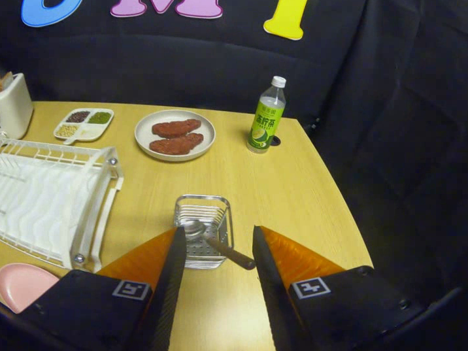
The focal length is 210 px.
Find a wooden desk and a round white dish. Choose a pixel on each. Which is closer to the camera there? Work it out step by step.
Wooden desk: at (282, 189), depth ≈ 43.8 cm
Round white dish: at (175, 135), depth ≈ 51.1 cm
Compare the depths: 43.8 < 51.1
Answer: wooden desk
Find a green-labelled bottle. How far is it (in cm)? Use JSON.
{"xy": [267, 116], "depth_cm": 46.0}
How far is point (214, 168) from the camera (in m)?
0.460
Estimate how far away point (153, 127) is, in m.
0.517
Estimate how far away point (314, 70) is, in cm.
74.1
